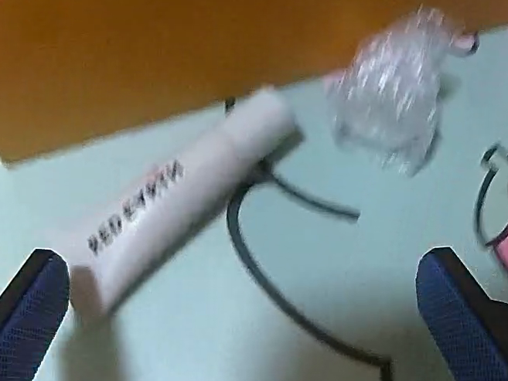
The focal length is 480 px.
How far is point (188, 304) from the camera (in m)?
0.12
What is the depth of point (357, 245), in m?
0.13
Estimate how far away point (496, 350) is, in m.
0.07
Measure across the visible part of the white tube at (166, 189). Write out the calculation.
Real size: about 1.9 cm
Opposite edges: (151, 171), (196, 225)
Size in pixels = sqrt((196 - 151)^2 + (225 - 171)^2) = 70 px
